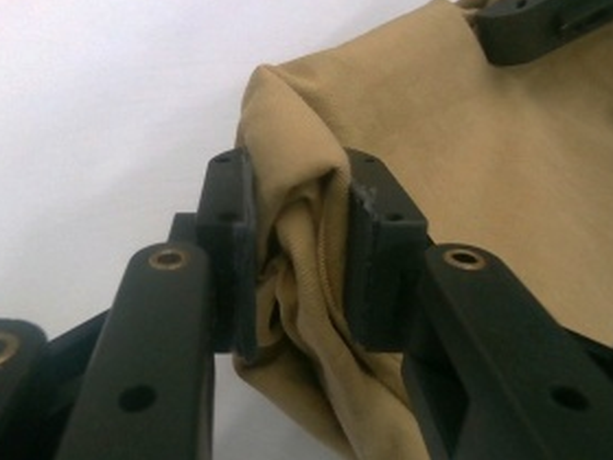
Q: Estimate the camera's range to the spot at pixel (491, 318). Use metres. Number only.
A: 0.066
Q: I'm wondering how far the spot at pixel (99, 71) is from the spot at pixel (430, 412). Use metres. Number only.
A: 0.195
Q: Please identify which of the spot at pixel (347, 235) and the spot at pixel (99, 71) is nearest the camera.
A: spot at pixel (347, 235)
Q: Work out how far the spot at pixel (342, 338) is from the camera's viewpoint. Use metres. Number only.
A: 0.101
Q: Find the distance between the spot at pixel (491, 318) and the spot at pixel (347, 235). Use metres. Number only.
A: 0.038
Q: What distance separates the spot at pixel (9, 136) from the camera? Use metres. Number only.
A: 0.178
Q: From the camera, how far is the spot at pixel (49, 174)? Use metres. Number only.
A: 0.174
